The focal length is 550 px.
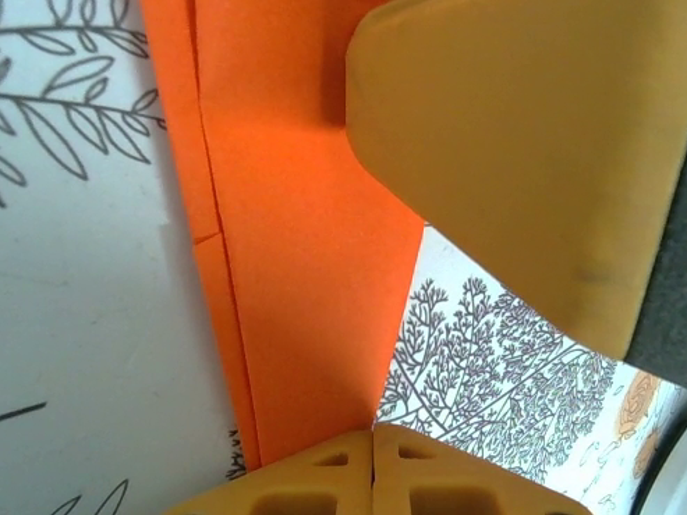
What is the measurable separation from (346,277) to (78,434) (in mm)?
38

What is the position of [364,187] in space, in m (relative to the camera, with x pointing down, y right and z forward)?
(-0.010, 0.003, 0.075)

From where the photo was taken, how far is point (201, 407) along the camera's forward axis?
72 mm

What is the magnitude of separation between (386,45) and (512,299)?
73 millimetres

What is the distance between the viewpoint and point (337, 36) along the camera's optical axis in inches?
2.59

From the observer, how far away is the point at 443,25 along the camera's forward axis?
0.048m

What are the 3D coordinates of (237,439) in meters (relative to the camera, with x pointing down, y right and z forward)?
(0.026, -0.015, 0.078)

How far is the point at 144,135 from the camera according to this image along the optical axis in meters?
0.058

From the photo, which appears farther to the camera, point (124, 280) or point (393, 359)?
point (393, 359)

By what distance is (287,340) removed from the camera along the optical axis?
0.246 feet

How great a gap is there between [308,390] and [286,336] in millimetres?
11

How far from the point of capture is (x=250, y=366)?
0.073 metres

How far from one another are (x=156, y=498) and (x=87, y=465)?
12mm

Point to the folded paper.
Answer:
(300, 195)

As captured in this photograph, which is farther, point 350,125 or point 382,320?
point 382,320

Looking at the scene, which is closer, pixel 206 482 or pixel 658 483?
pixel 206 482

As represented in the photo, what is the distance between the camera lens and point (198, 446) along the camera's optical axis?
7.4 cm

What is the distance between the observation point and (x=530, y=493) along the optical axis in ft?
0.220
